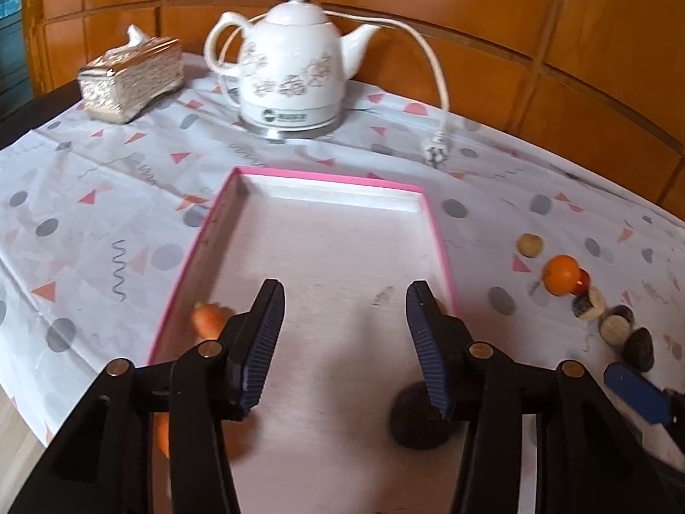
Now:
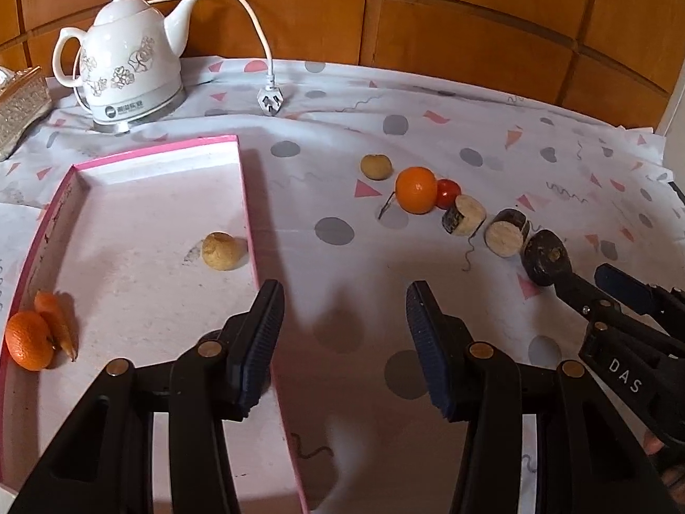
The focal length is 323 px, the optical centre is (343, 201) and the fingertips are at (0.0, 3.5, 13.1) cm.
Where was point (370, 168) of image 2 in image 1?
[527, 246]
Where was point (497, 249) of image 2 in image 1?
[608, 337]
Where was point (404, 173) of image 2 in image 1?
[556, 259]
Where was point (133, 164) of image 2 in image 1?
[308, 186]
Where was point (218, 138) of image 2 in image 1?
[405, 185]
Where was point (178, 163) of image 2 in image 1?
[356, 198]
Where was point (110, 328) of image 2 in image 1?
[290, 359]
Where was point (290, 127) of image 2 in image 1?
[456, 186]
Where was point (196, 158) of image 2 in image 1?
[376, 197]
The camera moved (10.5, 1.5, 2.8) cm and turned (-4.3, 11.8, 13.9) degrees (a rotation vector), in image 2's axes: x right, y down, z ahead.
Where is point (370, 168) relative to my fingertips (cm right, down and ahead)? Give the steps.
Same point in image 1: (527, 246)
Lens distortion: too large to triangulate
Depth by eye ≈ 30.1 cm
Right of the camera = (x − centre x) × depth / focal length = (370 − 343) × 30.1 / 323 = 2.5 cm
Down from the camera = (y − centre y) × depth / focal length = (168 − 201) × 30.1 / 323 = -3.1 cm
Offset = (right, down, depth) − fingertips = (2.5, -3.1, 30.1) − (0.0, 3.5, 13.1) = (2.5, -6.6, 17.0) cm
Is that point where the fingertips would close? no
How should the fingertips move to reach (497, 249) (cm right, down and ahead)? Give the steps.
Same point in image 1: (608, 337)
Lens distortion: too large to triangulate
Depth by eye ≈ 25.2 cm
Right of the camera ≈ 13.2 cm
Down from the camera ≈ 4.1 cm
Offset = (right, down, depth) − fingertips = (13.2, 4.1, 25.2) − (0.0, 3.5, 13.1) = (13.2, 0.6, 12.1) cm
Is that point where the fingertips would close? no
